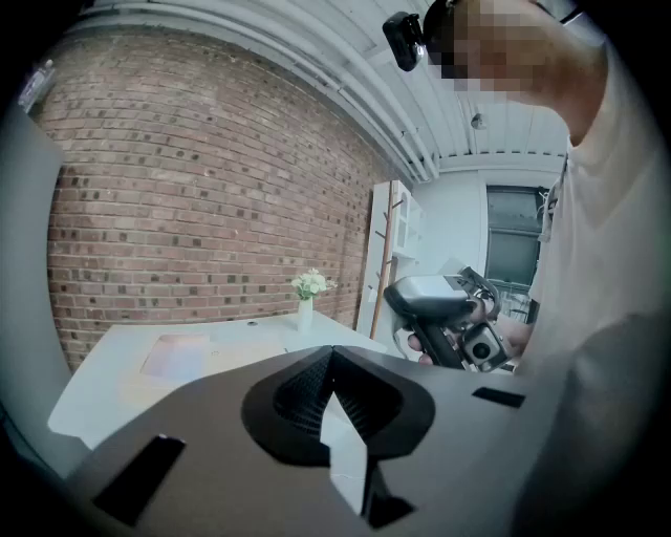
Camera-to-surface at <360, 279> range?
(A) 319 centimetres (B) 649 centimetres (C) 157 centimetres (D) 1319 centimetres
(C) 157 centimetres

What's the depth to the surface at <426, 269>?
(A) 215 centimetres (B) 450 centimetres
(A) 215 centimetres

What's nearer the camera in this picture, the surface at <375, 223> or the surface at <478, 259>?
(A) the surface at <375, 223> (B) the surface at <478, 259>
(A) the surface at <375, 223>

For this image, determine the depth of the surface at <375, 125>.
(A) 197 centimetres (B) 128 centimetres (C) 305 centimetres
(B) 128 centimetres

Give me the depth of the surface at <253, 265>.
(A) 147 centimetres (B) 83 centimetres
(B) 83 centimetres

